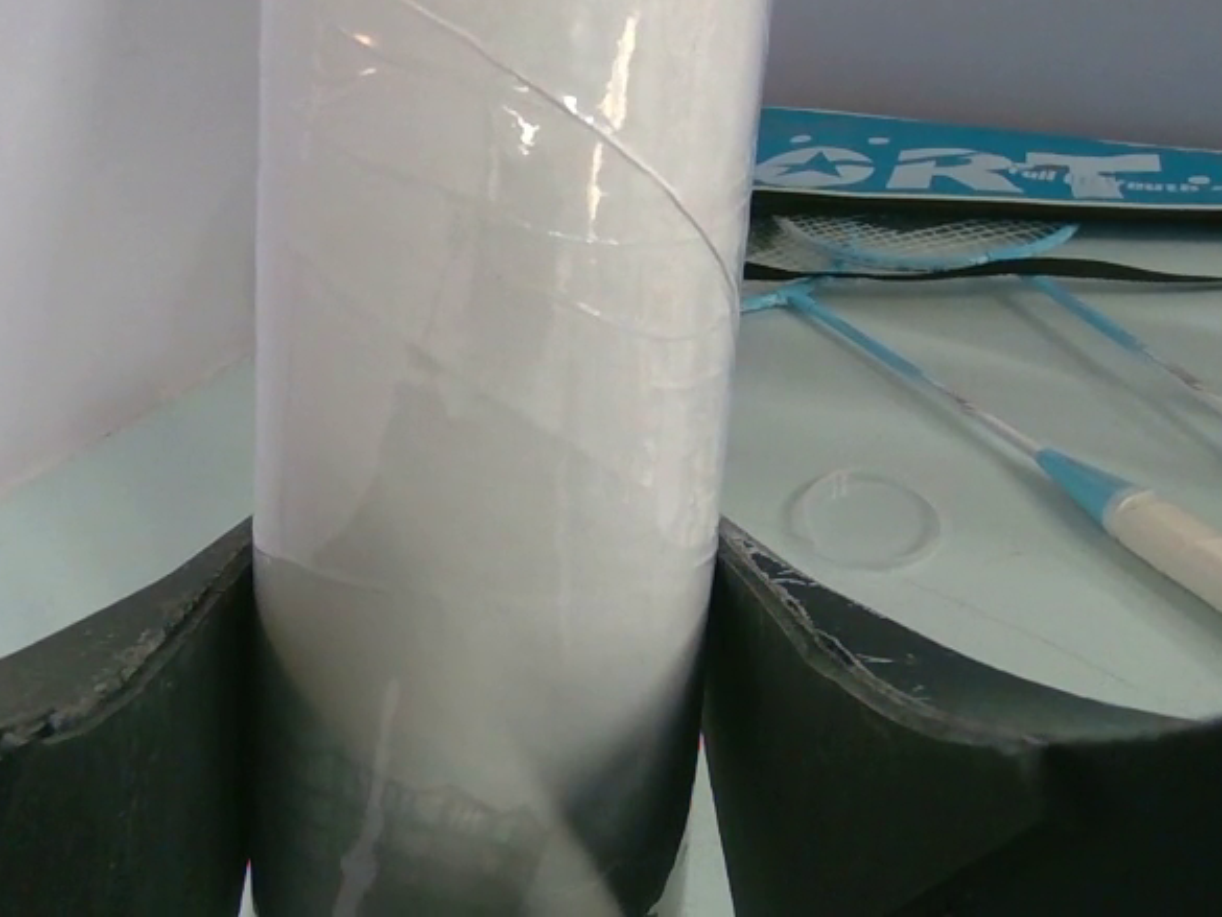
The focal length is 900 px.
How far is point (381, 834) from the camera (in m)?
0.095
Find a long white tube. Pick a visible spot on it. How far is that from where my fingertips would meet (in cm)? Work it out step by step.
Where the fingertips would meet: at (493, 525), depth ≈ 14.9 cm
Long white tube: at (510, 59), depth ≈ 8.0 cm
Ahead = object depth - fingertip depth = 8.0 - 14.9 = -6.9 cm
Right of the fingertips ≈ 0.3 cm
Down from the fingertips ≈ -5.0 cm
Straight-line distance = √(ahead² + right² + down²) = √((-6.9)² + 0.3² + (-5.0)²) = 8.5 cm
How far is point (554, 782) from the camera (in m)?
0.095
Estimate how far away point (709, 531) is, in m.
0.107
